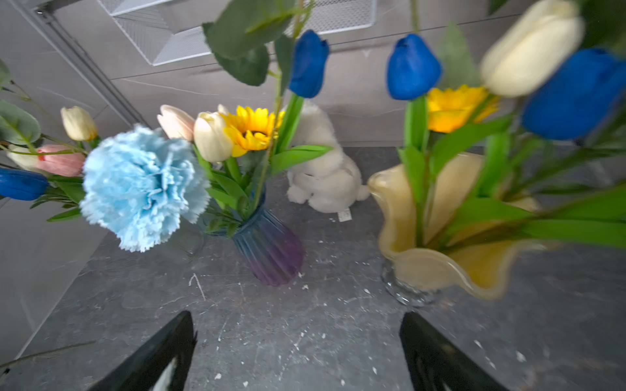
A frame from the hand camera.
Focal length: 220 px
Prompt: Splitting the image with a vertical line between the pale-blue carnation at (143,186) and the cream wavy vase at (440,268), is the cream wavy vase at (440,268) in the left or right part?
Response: right

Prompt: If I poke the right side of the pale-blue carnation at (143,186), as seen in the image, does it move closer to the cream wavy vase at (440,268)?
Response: no

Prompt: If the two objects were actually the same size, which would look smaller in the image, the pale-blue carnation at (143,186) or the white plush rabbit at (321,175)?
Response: the white plush rabbit

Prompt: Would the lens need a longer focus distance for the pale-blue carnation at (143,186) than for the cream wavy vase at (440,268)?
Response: no

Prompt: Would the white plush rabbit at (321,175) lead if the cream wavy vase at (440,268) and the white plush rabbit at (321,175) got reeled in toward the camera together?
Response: no

